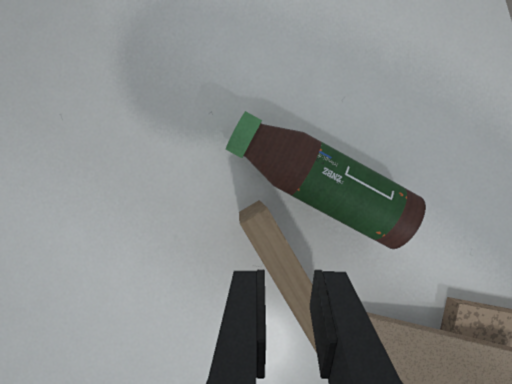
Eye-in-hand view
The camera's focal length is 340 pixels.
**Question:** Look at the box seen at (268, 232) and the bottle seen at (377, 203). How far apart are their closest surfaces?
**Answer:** Approximately 14mm

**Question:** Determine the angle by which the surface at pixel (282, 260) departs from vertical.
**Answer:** Approximately 90°

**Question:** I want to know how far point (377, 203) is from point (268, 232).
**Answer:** Approximately 80mm

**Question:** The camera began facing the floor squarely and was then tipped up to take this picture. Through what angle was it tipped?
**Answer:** Approximately 4°

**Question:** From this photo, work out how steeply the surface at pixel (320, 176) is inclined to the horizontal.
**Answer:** Approximately 7°

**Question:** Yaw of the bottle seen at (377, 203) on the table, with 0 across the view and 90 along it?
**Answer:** Approximately 28°

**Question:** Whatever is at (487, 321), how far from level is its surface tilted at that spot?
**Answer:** Approximately 0°

